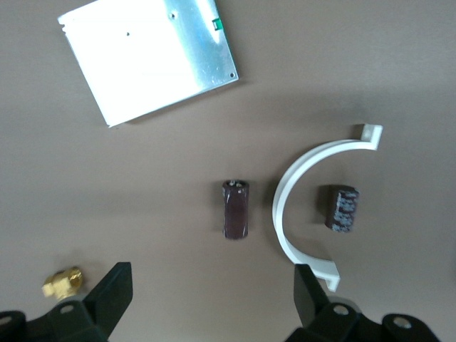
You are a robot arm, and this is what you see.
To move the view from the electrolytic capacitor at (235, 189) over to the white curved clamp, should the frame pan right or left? right
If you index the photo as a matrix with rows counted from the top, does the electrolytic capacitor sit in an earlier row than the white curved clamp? yes
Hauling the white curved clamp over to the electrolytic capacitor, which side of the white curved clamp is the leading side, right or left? left
